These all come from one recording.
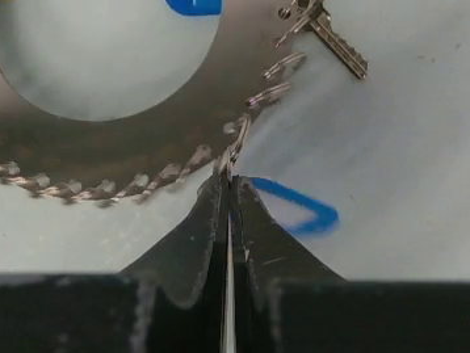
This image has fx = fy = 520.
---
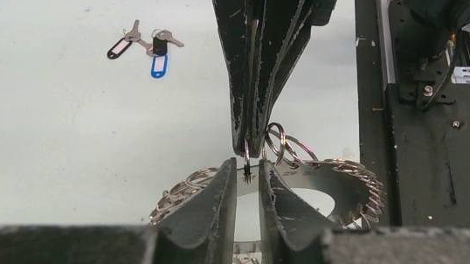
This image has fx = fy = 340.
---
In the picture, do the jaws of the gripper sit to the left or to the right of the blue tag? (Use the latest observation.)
Right
